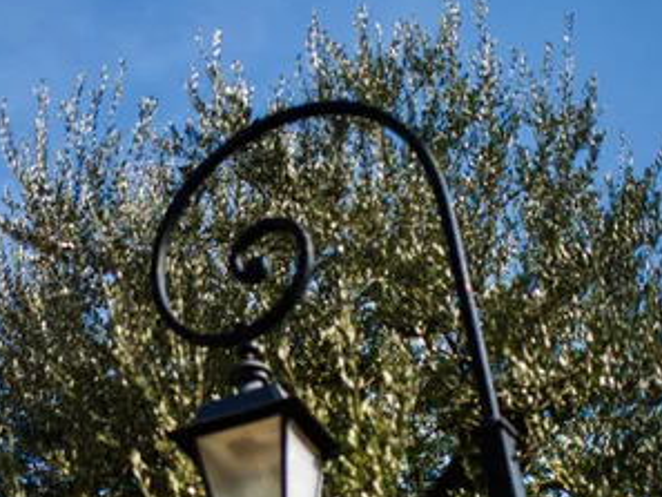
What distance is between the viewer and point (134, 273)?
39.7ft

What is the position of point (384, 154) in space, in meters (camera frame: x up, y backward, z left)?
(1.02, -12.47, -0.57)

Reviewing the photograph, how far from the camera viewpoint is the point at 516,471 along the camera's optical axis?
4.32 meters

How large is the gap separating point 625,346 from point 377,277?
96.7 inches

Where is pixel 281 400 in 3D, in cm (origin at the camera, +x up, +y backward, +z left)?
(-59, -434, 19)

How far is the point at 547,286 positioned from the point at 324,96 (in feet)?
12.9

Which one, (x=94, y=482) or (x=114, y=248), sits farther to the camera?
(x=114, y=248)

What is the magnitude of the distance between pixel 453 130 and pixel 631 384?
3.99 meters

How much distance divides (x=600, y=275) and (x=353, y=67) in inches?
166

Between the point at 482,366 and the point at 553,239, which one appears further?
the point at 553,239

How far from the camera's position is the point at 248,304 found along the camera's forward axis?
11319 mm

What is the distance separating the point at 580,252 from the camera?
1167 centimetres

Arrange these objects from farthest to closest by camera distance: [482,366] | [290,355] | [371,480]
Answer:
[290,355] > [371,480] > [482,366]

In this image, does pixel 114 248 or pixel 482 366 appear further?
pixel 114 248

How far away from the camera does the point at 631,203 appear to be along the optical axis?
12.4 metres

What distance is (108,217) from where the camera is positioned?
12598 mm

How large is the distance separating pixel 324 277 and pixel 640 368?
318cm

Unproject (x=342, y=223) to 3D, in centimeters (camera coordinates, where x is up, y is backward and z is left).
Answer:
(25, -1183, -11)

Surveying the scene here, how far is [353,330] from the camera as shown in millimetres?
10119

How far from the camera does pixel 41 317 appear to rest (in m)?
11.5

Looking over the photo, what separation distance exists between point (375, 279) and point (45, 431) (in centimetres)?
369

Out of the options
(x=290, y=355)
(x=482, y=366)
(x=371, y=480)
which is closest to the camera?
(x=482, y=366)

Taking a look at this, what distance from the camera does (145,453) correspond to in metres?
10.2
